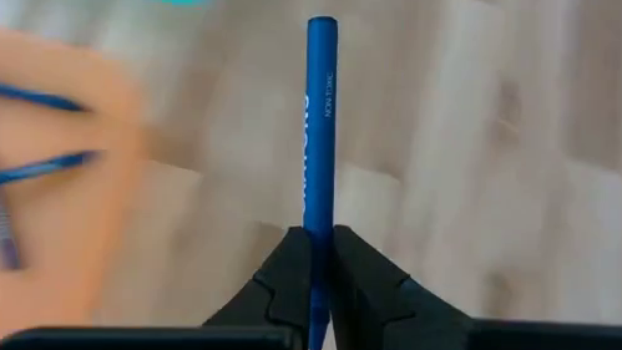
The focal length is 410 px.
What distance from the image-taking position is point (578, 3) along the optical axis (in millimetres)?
305

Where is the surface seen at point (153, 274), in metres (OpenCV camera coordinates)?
(-0.093, 0.059, 0.232)

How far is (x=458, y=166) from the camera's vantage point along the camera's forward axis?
266mm

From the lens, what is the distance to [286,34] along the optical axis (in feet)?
0.92

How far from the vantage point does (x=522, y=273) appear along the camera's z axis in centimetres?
25.2

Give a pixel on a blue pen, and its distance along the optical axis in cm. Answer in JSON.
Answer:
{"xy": [318, 137], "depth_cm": 9.5}

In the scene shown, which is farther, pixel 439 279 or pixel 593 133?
pixel 593 133

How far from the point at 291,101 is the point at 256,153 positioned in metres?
0.04

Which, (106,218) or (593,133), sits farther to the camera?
(593,133)

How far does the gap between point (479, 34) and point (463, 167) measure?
10.0 cm

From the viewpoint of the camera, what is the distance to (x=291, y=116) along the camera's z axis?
0.26m

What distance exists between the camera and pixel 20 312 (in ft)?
0.72

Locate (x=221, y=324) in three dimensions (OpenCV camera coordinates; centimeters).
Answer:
(-1.4, 2.2, 6.0)

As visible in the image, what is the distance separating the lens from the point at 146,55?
26.6 cm

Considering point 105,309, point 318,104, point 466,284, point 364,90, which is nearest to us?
point 318,104

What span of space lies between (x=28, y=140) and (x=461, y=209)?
278 mm

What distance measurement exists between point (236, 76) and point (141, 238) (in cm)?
12.1

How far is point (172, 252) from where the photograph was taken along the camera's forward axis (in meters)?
0.24
